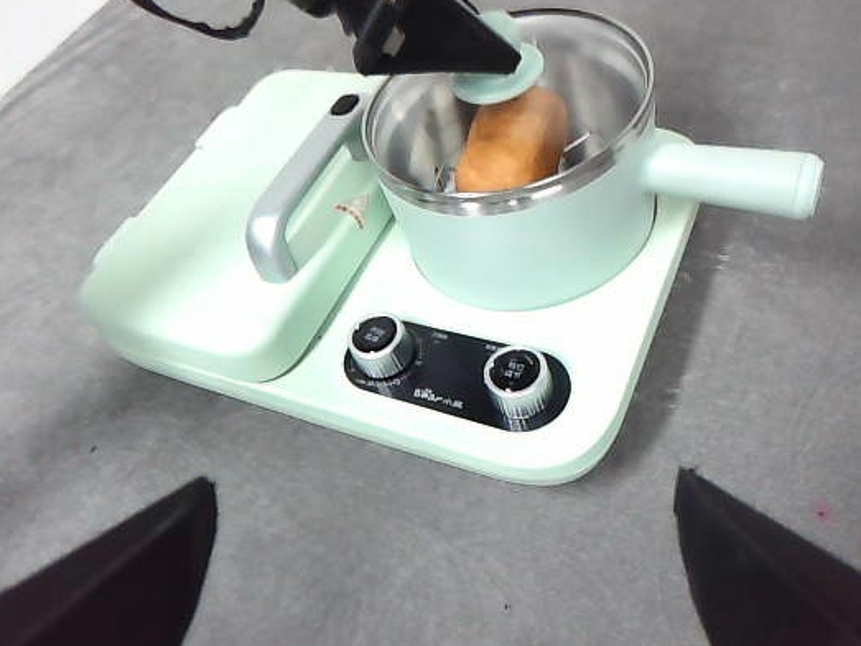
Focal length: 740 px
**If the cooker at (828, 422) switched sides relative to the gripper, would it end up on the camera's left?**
Yes

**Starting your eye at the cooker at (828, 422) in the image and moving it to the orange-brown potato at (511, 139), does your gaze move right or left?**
Left

